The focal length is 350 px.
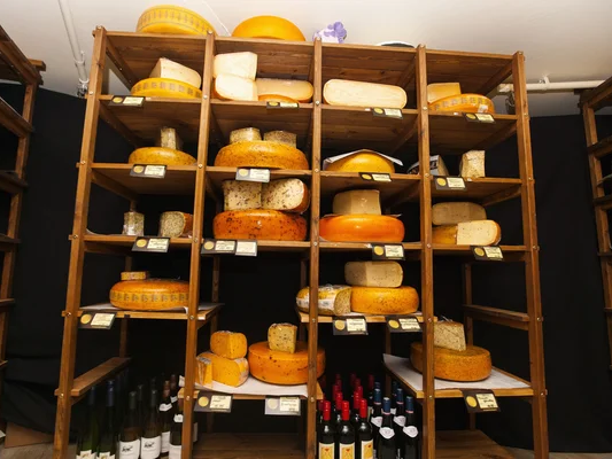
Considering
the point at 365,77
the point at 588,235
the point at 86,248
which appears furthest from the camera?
the point at 588,235

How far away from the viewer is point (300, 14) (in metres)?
1.89

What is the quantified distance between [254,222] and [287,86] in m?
0.80

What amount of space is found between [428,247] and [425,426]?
827 mm

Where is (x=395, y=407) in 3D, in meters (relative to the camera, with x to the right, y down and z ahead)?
(0.49, 0.98, 1.92)

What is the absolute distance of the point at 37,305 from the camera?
209cm

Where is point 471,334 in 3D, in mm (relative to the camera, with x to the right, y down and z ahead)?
(1064, 678, 2268)

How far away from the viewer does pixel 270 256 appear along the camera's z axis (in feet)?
7.18

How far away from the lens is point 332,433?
66.0 inches

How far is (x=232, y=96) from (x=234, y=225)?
66cm

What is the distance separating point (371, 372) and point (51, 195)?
2356mm

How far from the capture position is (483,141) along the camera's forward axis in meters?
2.15

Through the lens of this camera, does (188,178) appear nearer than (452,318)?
Yes

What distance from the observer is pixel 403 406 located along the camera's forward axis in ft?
6.17

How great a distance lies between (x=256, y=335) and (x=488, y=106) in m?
1.88

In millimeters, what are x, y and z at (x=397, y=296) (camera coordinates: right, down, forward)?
(444, 326, 1694)

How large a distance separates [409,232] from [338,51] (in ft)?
4.10

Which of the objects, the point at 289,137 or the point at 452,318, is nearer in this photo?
the point at 289,137

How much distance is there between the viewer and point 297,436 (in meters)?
1.97

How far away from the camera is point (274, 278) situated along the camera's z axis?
222cm

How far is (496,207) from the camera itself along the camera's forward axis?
8.08 ft

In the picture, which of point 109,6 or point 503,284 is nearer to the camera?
point 109,6

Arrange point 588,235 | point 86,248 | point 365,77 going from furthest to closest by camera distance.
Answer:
point 588,235 > point 365,77 > point 86,248
